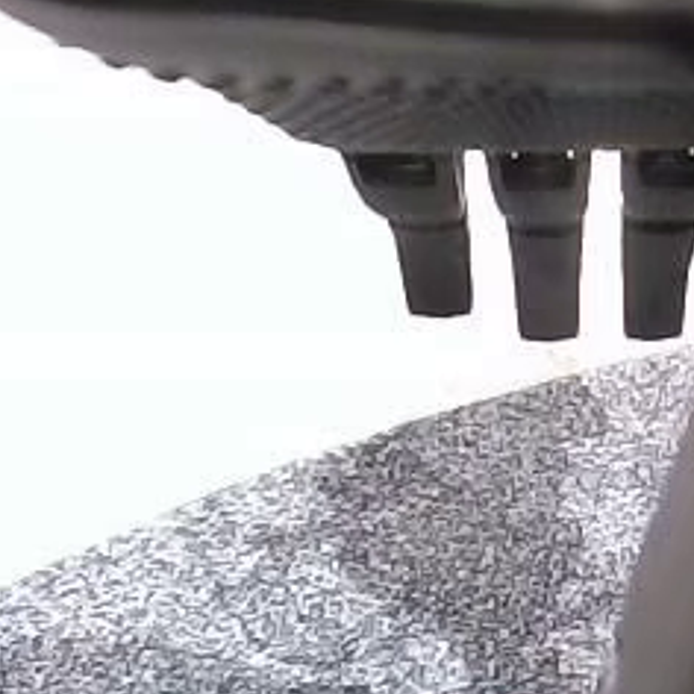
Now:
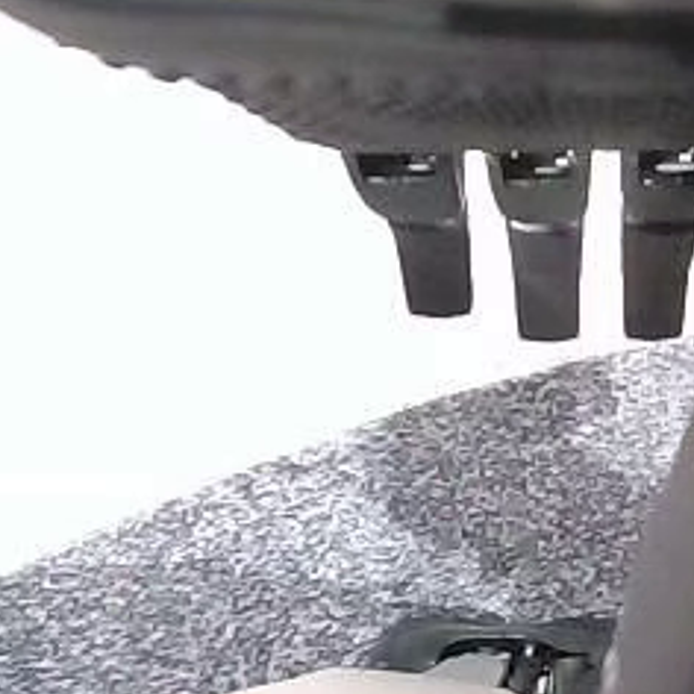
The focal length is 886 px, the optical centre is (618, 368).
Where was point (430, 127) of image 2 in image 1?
on the gripper
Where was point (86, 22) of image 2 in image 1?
on the gripper
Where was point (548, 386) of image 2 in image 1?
[388, 450]
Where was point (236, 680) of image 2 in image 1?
out of view
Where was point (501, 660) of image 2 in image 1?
out of view
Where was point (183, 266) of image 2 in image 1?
out of view
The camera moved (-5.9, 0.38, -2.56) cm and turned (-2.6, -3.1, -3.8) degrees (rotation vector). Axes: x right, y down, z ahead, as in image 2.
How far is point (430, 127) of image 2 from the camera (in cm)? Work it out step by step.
Match in image 1: it moves with the camera, so can't triangulate
Depth by eye ≈ 7.8 cm
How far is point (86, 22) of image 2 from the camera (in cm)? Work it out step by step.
Match in image 1: it moves with the camera, so can't triangulate
Depth by eye ≈ 5.9 cm
